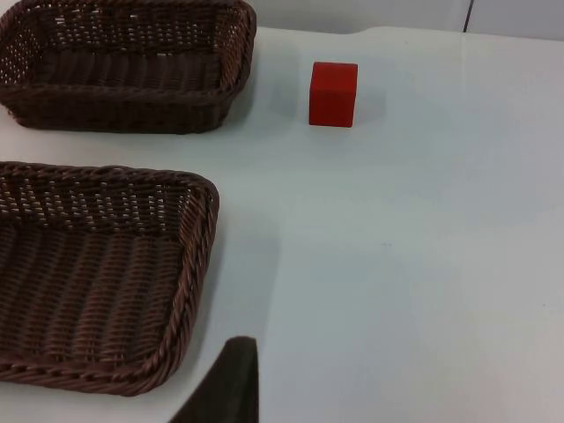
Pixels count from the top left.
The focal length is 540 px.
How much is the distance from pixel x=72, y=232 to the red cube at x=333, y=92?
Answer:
Estimated: 29 centimeters.
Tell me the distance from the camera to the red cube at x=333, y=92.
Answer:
Close to 56 centimeters.
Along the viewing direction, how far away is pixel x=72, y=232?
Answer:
Approximately 49 centimeters.
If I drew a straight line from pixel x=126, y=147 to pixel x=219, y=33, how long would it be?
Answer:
About 19 centimeters apart.
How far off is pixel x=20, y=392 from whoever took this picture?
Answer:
Close to 41 centimeters.
